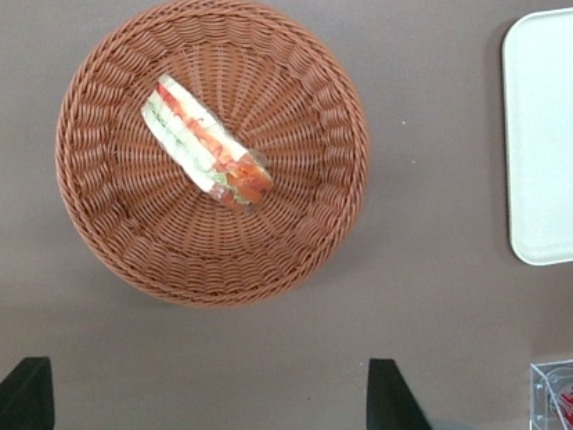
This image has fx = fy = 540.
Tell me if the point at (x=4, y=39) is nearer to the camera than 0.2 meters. No.
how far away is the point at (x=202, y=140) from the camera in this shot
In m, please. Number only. 0.447
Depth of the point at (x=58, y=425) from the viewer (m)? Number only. 0.614
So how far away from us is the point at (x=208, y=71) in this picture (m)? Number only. 0.519
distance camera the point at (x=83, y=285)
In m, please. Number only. 0.575
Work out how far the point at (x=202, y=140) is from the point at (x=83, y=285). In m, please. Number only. 0.243
